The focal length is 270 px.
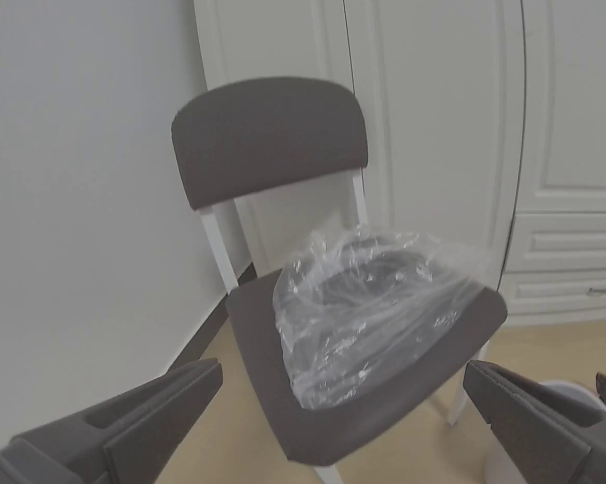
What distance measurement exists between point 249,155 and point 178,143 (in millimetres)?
121

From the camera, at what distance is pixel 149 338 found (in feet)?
2.48

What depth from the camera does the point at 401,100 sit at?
532 mm

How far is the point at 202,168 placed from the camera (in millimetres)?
434

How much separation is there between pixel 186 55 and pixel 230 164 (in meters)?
0.75

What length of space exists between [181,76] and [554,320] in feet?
5.22

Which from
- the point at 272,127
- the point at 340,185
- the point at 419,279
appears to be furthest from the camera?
the point at 340,185

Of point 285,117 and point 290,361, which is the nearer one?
point 290,361

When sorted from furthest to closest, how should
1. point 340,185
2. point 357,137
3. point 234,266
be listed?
point 234,266
point 340,185
point 357,137

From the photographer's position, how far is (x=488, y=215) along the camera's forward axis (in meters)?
0.59

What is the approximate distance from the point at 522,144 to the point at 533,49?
225 mm

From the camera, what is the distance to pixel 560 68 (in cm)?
35.6

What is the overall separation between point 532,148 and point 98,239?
1.10 metres

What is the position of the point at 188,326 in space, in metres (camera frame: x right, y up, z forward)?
(-0.417, -0.302, 0.924)

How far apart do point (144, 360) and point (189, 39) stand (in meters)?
1.12

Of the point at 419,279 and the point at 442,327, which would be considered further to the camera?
the point at 419,279

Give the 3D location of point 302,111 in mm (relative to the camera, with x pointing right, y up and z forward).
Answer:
(-6, 249, 480)

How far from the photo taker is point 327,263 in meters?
0.44

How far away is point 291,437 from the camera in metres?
0.25

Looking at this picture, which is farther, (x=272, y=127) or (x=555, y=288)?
(x=555, y=288)

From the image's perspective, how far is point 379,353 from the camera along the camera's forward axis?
0.923 ft

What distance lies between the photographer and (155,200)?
0.80m

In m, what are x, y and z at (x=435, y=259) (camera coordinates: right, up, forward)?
(0.213, -0.029, 0.399)
